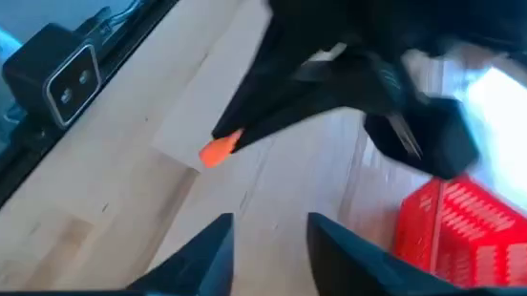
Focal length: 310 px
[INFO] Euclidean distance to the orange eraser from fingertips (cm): 6.6
